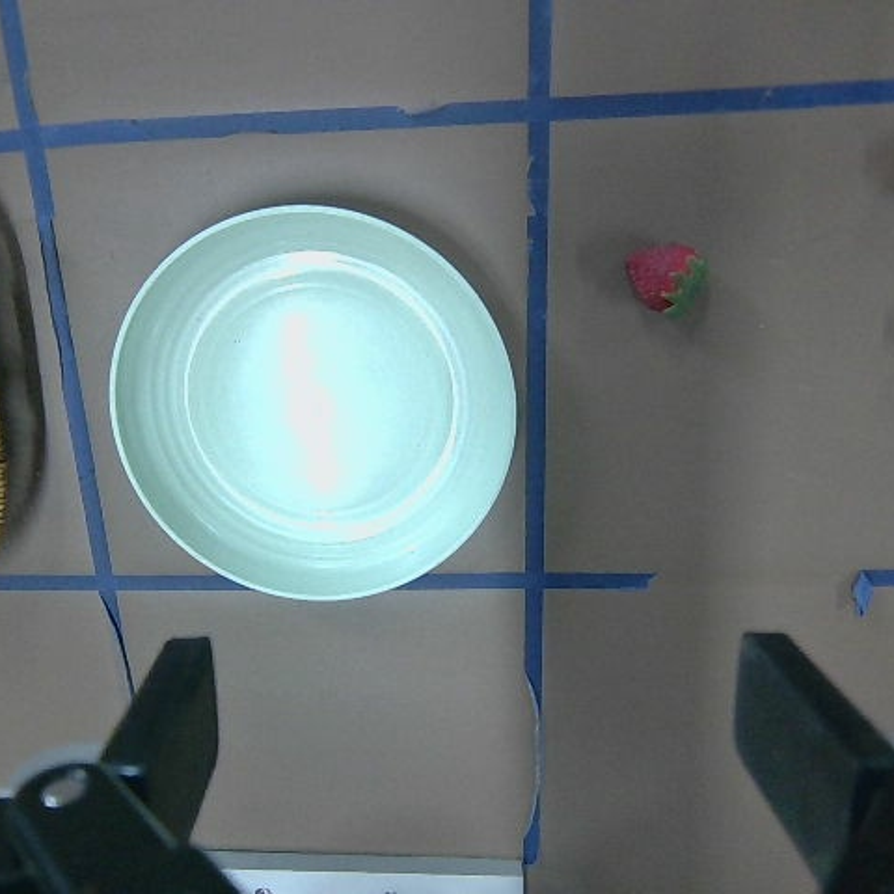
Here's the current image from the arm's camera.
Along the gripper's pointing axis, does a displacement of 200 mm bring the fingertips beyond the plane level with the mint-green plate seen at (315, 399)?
Nope
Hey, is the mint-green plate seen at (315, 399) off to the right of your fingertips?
Nope
